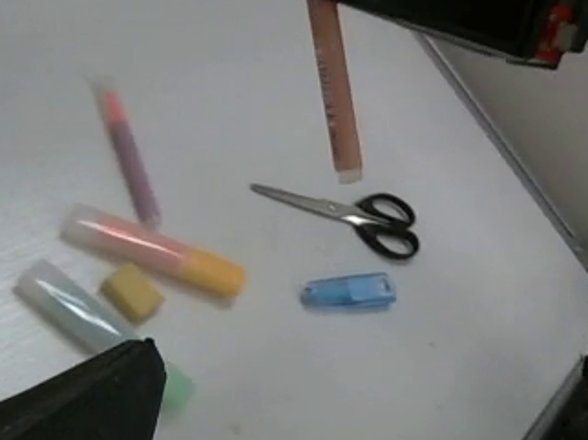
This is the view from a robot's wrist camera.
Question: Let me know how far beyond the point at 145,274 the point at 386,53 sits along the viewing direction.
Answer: about 276 mm

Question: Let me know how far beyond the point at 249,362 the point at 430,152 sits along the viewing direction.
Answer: about 228 mm

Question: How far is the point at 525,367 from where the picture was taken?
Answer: about 624 mm

